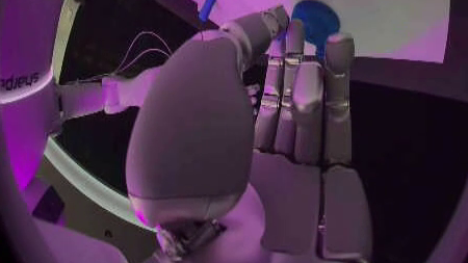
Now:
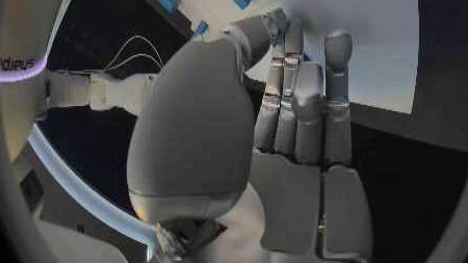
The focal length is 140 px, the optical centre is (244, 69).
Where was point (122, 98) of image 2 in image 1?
[135, 96]
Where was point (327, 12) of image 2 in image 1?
out of view
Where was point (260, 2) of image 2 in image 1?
out of view
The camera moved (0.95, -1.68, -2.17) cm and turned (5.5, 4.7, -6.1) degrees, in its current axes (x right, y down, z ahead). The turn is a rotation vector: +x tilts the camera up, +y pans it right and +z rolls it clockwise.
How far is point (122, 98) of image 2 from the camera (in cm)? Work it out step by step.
Same point in image 1: (135, 96)
Lens distortion: too large to triangulate
Estimated depth: about 35.4 cm
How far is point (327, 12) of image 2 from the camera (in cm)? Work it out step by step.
Same point in image 1: out of view, so can't triangulate
Estimated depth: about 9.7 cm
